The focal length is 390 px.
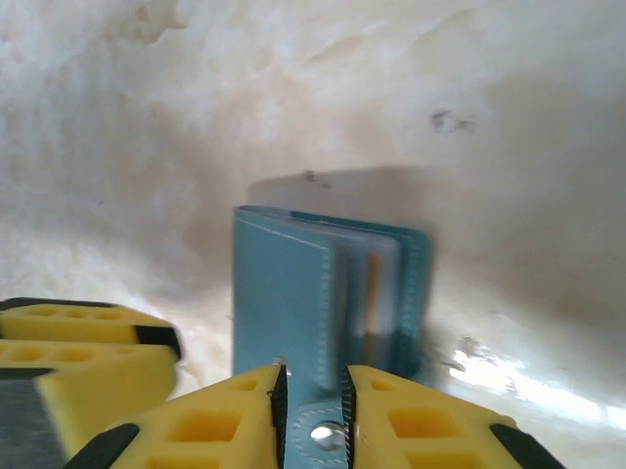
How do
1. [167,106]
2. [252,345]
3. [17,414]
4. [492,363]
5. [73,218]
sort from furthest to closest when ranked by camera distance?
1. [73,218]
2. [167,106]
3. [252,345]
4. [492,363]
5. [17,414]

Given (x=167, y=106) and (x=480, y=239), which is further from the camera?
(x=167, y=106)

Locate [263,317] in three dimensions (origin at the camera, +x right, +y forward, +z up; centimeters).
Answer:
(-1.8, 13.8, -2.8)

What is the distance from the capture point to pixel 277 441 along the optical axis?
0.087 metres

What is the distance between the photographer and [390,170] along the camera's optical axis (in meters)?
0.130

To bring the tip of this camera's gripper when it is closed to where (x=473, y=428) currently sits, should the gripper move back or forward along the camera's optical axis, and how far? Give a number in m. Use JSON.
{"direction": "back", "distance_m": 0.031}

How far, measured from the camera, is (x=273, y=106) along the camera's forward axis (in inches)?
6.17

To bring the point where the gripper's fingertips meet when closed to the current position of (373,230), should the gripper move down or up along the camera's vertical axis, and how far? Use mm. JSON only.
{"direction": "up", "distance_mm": 38}

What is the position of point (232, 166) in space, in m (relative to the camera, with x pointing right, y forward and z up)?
(-0.037, 0.176, 0.033)

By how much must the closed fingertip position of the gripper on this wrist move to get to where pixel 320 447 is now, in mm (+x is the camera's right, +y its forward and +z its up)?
(2, 26, -30)

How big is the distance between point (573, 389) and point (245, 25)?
6.85 inches

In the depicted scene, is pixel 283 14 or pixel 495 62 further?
pixel 283 14

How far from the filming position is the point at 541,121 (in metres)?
0.102

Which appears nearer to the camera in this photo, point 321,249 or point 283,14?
point 321,249

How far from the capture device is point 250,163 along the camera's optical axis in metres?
0.169

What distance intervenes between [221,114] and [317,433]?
13.7 centimetres

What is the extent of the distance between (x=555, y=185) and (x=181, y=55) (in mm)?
172

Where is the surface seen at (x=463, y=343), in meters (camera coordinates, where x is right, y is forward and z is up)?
(0.048, 0.122, -0.033)

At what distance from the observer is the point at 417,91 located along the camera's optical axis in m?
0.121

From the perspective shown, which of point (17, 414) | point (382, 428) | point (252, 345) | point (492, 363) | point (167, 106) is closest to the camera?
point (382, 428)

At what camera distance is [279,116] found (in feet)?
0.510

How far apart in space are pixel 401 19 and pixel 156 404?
144mm

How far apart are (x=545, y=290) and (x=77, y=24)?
0.980ft

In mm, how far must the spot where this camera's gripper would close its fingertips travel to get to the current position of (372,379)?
18

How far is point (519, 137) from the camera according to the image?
4.15 inches

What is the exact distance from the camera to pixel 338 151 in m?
0.141

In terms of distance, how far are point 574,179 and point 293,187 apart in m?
0.095
